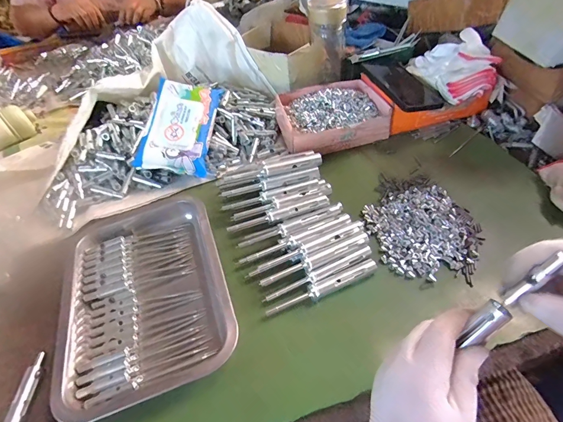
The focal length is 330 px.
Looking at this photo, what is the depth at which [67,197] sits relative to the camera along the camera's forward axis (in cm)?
53.5

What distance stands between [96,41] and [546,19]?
1086 mm

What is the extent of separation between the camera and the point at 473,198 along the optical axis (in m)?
0.483

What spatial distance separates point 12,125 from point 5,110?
0.095 feet

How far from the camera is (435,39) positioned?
0.697 metres

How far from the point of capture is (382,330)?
380 millimetres

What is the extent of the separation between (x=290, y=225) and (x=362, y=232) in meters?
0.094

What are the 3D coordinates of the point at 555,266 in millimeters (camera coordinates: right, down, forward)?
(186, 37, 224)

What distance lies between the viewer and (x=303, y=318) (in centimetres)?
38.5

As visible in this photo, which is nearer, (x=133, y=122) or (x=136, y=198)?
(x=136, y=198)

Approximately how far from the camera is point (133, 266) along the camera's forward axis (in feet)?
1.461

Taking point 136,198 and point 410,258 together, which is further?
point 136,198

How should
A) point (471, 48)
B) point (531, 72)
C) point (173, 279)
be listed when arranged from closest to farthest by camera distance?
point (173, 279)
point (531, 72)
point (471, 48)

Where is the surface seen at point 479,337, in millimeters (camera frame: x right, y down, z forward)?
(150, 96, 249)

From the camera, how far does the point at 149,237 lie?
0.479m

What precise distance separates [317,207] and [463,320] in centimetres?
23.9

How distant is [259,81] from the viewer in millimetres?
690

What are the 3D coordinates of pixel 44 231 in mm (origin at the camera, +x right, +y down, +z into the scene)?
(-363, 32, 504)

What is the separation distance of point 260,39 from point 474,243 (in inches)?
24.89

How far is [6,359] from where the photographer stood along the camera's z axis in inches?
15.33

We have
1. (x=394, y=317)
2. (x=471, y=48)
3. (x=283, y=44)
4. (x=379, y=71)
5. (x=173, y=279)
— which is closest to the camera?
(x=394, y=317)

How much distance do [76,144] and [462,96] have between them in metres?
0.651

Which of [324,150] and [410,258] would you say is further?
[324,150]
